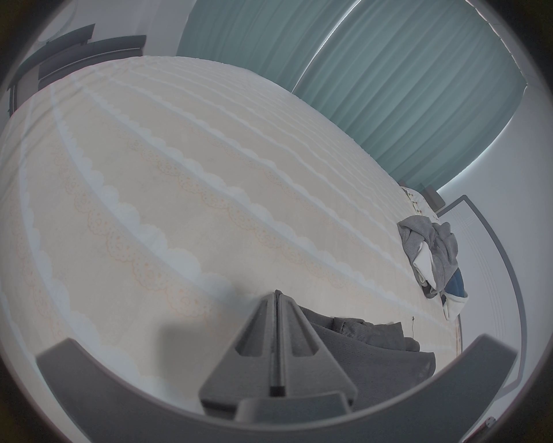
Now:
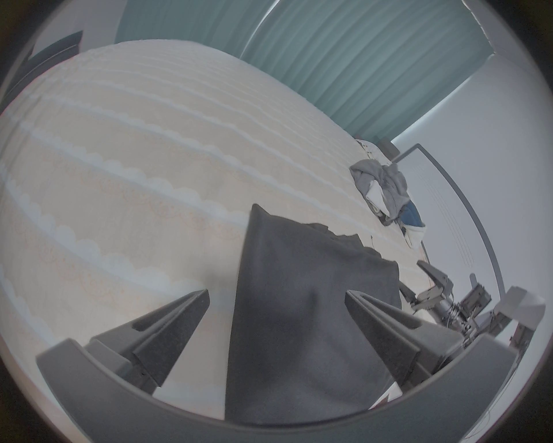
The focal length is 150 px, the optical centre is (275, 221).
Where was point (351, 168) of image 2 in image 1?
[399, 224]
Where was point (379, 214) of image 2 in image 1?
[424, 284]
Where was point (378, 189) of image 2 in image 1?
[428, 254]
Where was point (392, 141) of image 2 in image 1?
[438, 191]
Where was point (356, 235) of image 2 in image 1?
[398, 324]
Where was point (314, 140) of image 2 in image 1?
[363, 189]
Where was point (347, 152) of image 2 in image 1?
[395, 203]
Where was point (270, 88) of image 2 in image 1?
[319, 125]
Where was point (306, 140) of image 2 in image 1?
[355, 188]
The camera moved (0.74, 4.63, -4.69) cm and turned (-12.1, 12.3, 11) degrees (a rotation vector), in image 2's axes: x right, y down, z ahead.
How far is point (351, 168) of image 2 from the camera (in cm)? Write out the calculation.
Match in image 1: (399, 224)
Lens distortion: too large to triangulate
Depth by eye ≈ 46.0 cm
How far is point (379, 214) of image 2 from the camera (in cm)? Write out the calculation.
Match in image 1: (424, 284)
Lens distortion: too large to triangulate
Depth by eye ≈ 40.4 cm
